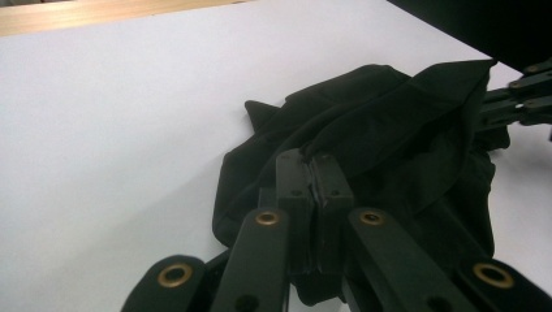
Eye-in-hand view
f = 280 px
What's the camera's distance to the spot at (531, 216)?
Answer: 24.1 cm
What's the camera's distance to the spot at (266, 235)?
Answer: 6.7 cm
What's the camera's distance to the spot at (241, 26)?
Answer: 34.1 cm
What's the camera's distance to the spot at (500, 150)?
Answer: 29.1 cm
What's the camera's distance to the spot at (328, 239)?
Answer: 8.1 cm
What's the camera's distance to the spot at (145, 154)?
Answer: 20.1 cm
